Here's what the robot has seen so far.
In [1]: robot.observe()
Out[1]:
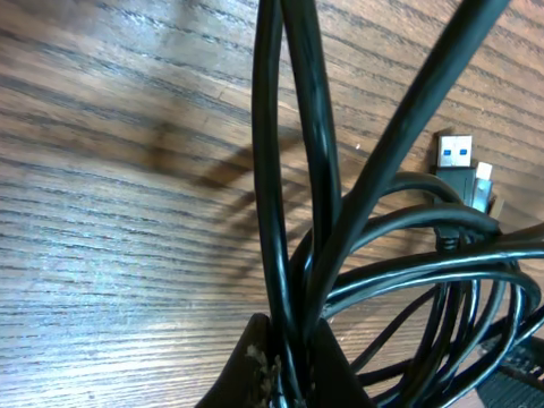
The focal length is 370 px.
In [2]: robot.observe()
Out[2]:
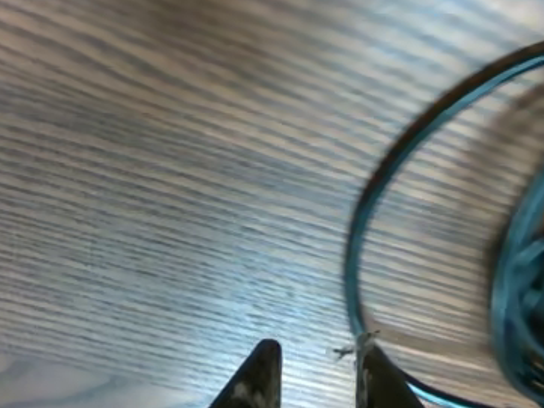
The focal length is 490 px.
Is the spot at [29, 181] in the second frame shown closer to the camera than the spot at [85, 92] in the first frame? No
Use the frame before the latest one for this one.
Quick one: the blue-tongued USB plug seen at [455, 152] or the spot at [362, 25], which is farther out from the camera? blue-tongued USB plug seen at [455, 152]
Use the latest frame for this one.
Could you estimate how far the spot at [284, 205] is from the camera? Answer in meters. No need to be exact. 0.15
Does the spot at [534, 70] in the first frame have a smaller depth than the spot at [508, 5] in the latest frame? No
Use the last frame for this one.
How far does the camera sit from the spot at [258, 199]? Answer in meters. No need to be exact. 0.15
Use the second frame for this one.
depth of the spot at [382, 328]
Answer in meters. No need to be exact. 0.16
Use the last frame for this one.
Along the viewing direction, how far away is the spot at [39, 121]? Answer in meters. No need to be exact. 0.14
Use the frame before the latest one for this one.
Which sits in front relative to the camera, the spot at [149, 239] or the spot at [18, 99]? spot at [18, 99]
